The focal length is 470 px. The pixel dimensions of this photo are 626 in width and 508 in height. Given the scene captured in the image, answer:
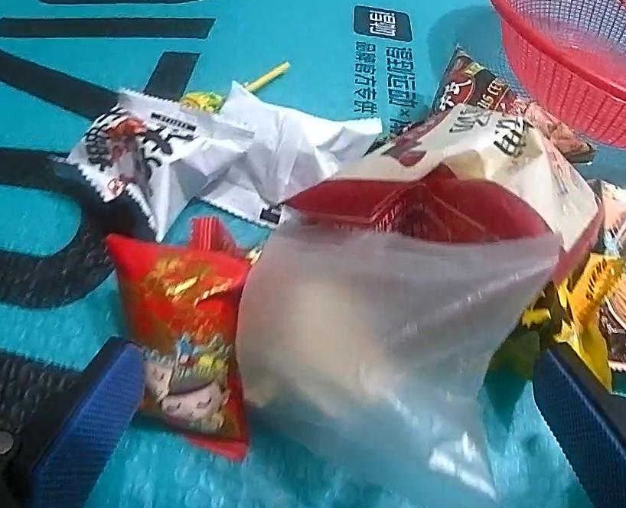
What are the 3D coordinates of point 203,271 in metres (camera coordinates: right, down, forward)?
(-0.032, 0.005, 0.134)

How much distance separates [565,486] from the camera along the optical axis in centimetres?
14.2

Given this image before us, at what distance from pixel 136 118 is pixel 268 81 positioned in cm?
9.1

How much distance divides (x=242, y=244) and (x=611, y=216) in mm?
163

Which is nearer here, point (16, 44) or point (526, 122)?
point (526, 122)

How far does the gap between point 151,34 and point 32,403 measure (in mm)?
219

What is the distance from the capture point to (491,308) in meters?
0.09

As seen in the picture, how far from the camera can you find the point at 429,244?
0.11 meters

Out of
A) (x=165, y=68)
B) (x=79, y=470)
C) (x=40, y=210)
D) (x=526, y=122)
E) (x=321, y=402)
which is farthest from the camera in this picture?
(x=165, y=68)

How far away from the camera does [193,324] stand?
128 millimetres

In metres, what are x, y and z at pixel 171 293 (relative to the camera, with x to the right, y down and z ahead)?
(-0.040, 0.012, 0.129)

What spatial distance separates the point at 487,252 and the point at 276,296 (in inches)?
2.04

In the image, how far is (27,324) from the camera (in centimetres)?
15.9

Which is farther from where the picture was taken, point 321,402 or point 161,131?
point 161,131

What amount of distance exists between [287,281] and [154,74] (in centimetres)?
17.7

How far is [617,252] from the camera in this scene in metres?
0.17

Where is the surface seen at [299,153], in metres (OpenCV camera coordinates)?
(-0.005, -0.040, 0.183)

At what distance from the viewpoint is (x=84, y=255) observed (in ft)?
0.58

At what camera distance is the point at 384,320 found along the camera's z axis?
9.6 cm

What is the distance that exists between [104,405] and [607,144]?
267 mm

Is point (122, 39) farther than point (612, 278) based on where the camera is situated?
Yes

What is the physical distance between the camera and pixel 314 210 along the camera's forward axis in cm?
13.8

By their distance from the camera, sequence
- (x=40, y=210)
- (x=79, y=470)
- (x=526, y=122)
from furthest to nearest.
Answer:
(x=40, y=210) → (x=526, y=122) → (x=79, y=470)
